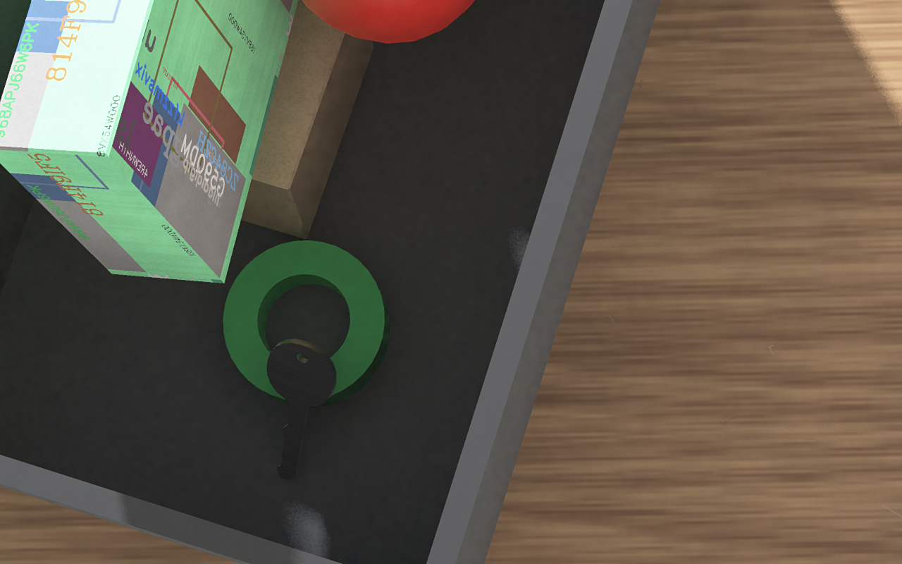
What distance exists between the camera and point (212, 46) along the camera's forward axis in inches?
26.81

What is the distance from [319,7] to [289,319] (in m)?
0.14

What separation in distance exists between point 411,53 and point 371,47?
0.01m

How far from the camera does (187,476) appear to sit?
0.79 meters

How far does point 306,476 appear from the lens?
789 millimetres

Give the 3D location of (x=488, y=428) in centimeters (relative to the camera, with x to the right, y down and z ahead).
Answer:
(1.1, 4.3, 67.0)

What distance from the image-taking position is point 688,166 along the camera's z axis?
2.634 feet

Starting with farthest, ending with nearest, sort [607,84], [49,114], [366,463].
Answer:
1. [366,463]
2. [607,84]
3. [49,114]

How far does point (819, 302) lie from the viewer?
791mm

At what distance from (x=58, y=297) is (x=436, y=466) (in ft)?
0.48

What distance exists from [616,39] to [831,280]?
151mm

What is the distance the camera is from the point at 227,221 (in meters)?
0.70

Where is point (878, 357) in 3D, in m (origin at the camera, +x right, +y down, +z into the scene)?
(0.147, 0.026, 0.786)

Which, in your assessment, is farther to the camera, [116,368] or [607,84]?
[116,368]

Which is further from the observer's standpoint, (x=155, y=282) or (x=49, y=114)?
(x=155, y=282)

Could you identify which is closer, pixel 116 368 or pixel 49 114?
pixel 49 114

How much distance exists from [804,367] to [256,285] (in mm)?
191

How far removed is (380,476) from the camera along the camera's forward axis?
0.79 m

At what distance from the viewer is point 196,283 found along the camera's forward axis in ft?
2.64

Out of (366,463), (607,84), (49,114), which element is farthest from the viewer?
(366,463)

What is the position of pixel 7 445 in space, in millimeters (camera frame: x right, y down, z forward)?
(-155, 57, 798)

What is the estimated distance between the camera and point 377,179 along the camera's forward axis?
0.81 metres

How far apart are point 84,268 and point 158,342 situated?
3.8cm
